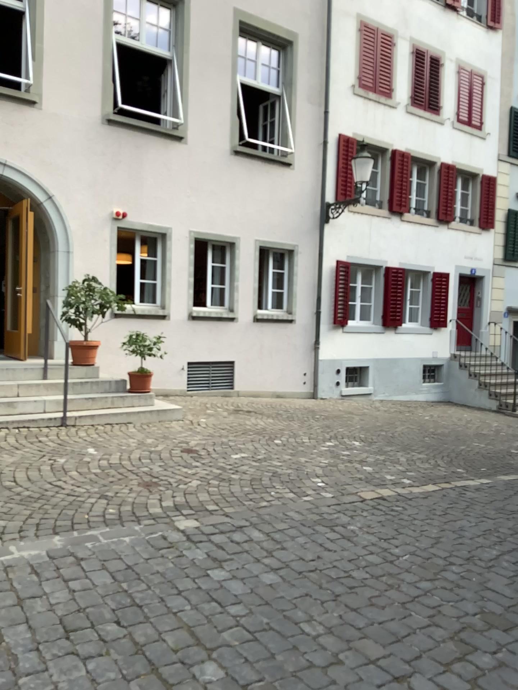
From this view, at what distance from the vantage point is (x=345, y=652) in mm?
2512

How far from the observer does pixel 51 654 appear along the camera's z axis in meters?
2.33

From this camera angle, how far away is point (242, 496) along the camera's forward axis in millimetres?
4766

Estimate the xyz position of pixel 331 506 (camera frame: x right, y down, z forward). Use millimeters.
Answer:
(587, 1342, 4660)

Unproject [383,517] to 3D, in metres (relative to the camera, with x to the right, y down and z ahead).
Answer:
(0.96, 1.37, 4.46)

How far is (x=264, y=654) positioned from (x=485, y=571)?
1.72 metres

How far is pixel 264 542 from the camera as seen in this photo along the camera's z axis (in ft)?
12.5

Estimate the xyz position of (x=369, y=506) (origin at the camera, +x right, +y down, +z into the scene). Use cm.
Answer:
(91, 136, 473)

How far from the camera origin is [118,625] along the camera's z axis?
8.48ft

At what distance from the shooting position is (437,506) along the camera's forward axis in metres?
4.83

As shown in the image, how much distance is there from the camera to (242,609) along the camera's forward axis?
2.83 m

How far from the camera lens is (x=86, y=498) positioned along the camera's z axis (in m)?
4.35

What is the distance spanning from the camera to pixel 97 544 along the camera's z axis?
3.53 m

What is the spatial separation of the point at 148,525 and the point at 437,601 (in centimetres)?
193
